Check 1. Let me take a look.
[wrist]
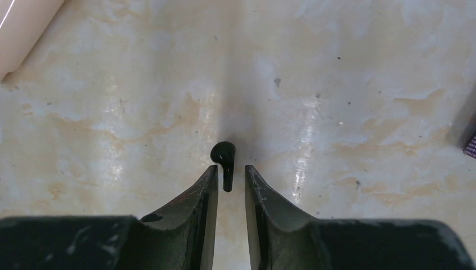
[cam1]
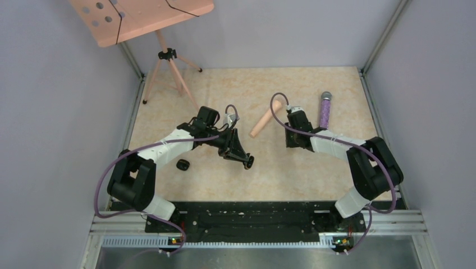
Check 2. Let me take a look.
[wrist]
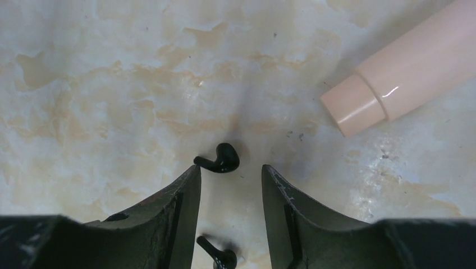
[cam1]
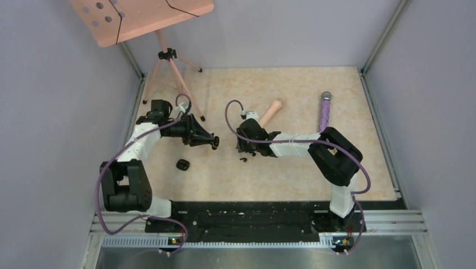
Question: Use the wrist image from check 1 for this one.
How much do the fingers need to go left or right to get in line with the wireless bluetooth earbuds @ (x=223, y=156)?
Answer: left: 5 mm

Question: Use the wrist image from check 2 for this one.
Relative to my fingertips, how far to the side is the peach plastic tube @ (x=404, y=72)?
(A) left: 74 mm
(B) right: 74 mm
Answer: B

